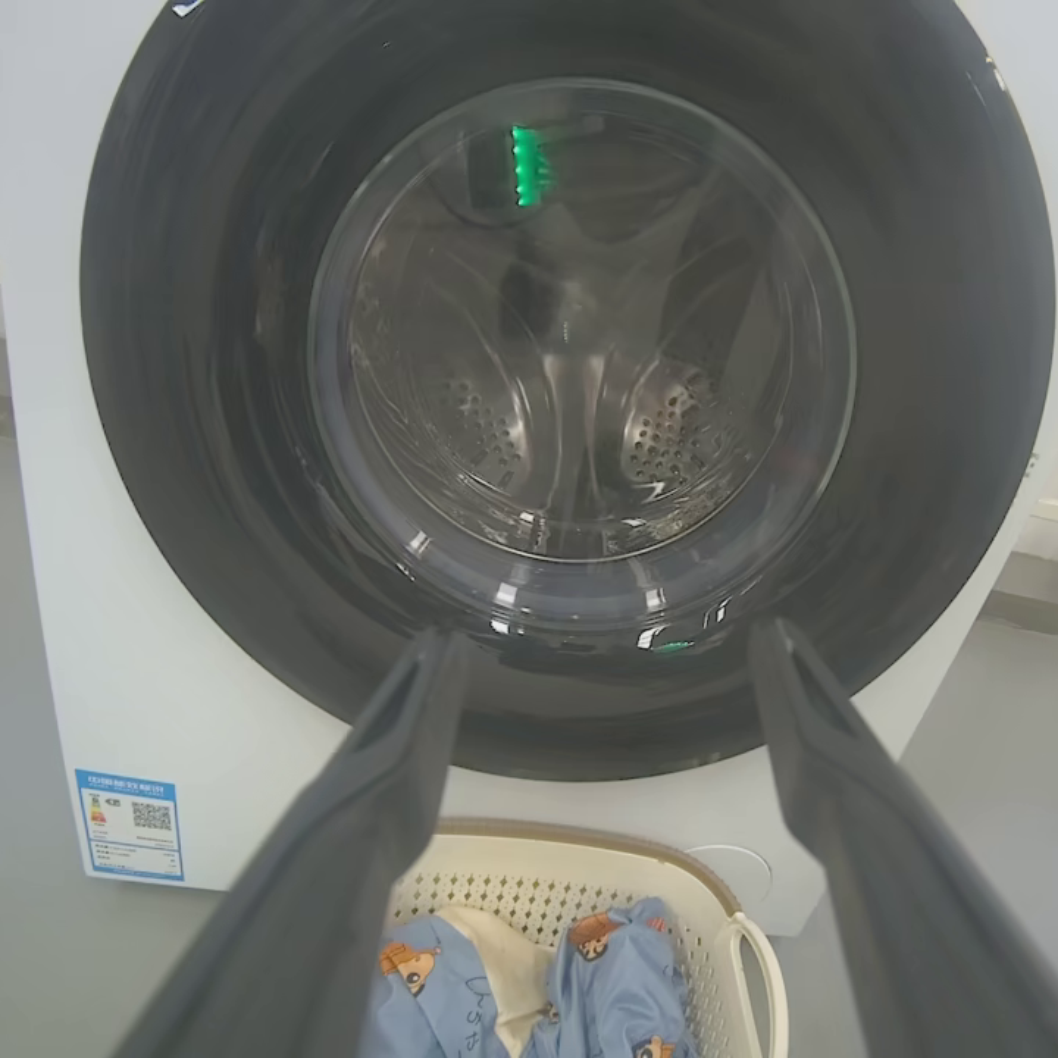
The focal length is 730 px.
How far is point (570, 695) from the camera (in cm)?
45.9
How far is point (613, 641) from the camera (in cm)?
46.7
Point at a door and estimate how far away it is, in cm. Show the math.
Position in the image: (936, 369)
Opposite edges: (96, 390), (1045, 390)
Size in the image = 1045 - 96 = 949 px
Actual size ≈ 47.4 cm
Depth = focal length × actual size / size in the image = 730 × 47.4 / 949 = 36.5 cm
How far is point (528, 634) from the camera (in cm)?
46.4
